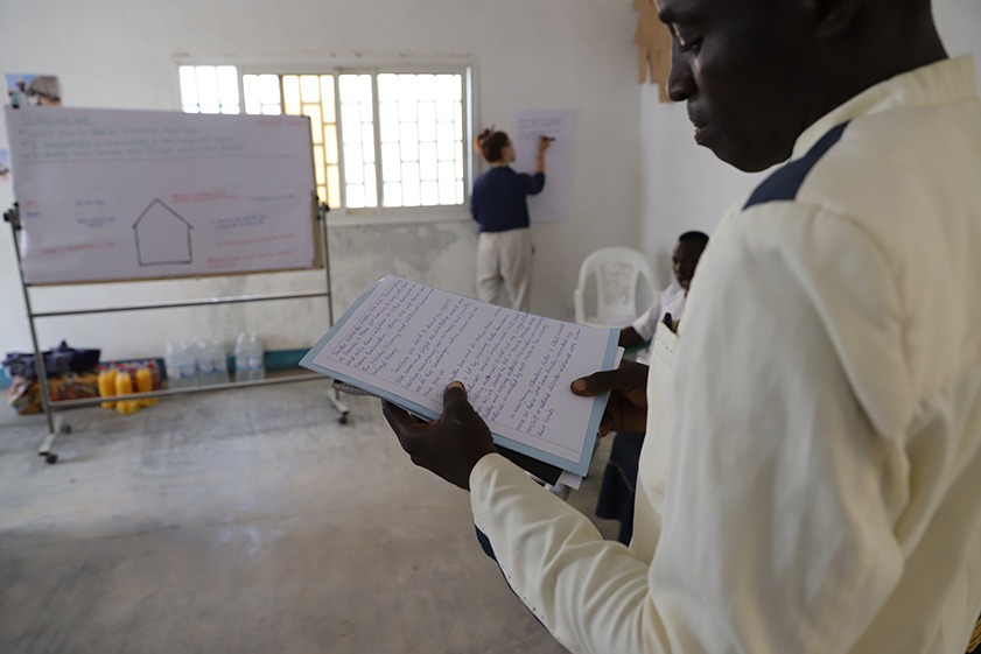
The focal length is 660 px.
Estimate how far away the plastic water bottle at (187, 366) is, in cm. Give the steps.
Endpoints: (189, 343), (189, 385)
Physical size ≈ 26.3 cm
Size in pixels = 385 - 343 = 42 px
Distance from the camera = focal length * physical size / size in pixels = 660 * 26.3 / 42 = 413.3 cm
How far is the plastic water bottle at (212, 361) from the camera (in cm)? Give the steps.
Endpoints: (212, 338), (212, 384)
Physical size ≈ 28.8 cm
Size in pixels = 384 - 338 = 46 px
Distance from the camera = focal length * physical size / size in pixels = 660 * 28.8 / 46 = 413.2 cm
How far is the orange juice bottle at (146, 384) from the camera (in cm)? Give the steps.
Endpoints: (142, 366), (147, 407)
Physical size ≈ 23.7 cm
Size in pixels = sqrt((147 - 142)^2 + (407 - 366)^2) = 41 px
Distance from the camera = focal length * physical size / size in pixels = 660 * 23.7 / 41 = 381.5 cm
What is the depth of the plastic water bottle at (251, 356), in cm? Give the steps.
Endpoints: (247, 332), (250, 381)
Physical size ≈ 31.0 cm
Size in pixels = sqrt((250 - 247)^2 + (381 - 332)^2) = 49 px
Distance from the camera = focal length * physical size / size in pixels = 660 * 31.0 / 49 = 417.6 cm
